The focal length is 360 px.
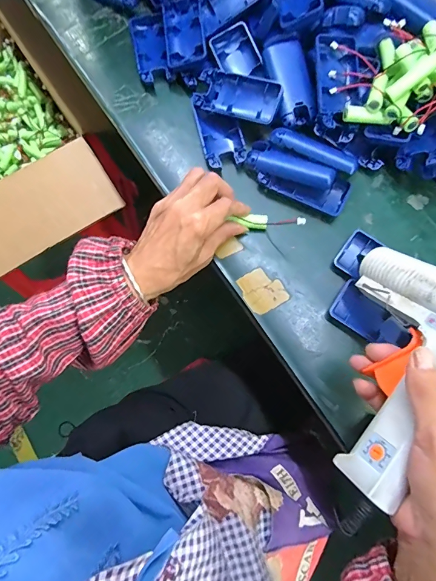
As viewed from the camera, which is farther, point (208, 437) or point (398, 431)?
point (208, 437)

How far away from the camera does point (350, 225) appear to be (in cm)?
37.5

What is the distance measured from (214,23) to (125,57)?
108 millimetres

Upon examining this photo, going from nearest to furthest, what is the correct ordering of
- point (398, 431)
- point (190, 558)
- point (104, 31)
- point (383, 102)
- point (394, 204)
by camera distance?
1. point (398, 431)
2. point (190, 558)
3. point (383, 102)
4. point (394, 204)
5. point (104, 31)

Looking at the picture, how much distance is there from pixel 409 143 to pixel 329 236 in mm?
121

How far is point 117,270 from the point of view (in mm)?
319

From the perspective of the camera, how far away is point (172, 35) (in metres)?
0.400

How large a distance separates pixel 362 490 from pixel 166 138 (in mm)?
371

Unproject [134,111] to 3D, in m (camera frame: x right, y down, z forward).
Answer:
(-0.094, -0.204, 0.408)

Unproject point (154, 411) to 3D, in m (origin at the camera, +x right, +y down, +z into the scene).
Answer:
(-0.081, 0.154, 0.459)

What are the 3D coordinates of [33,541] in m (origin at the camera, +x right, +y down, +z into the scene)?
(-0.106, 0.144, 0.207)

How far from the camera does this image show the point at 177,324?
1.079 meters

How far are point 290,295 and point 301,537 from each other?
30.1cm

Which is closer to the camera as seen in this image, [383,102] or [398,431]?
[398,431]

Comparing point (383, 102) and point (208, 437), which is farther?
point (208, 437)

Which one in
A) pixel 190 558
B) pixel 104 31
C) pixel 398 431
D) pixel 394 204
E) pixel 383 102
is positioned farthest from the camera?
pixel 104 31

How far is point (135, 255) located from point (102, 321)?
0.215 ft

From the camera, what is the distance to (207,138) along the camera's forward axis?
0.389 meters

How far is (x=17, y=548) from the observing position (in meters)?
0.199

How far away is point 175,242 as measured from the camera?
1.016 ft

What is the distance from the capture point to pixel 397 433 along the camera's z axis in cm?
23.7

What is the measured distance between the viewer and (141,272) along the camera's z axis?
320 millimetres

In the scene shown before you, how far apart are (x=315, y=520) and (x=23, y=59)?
2.851 feet
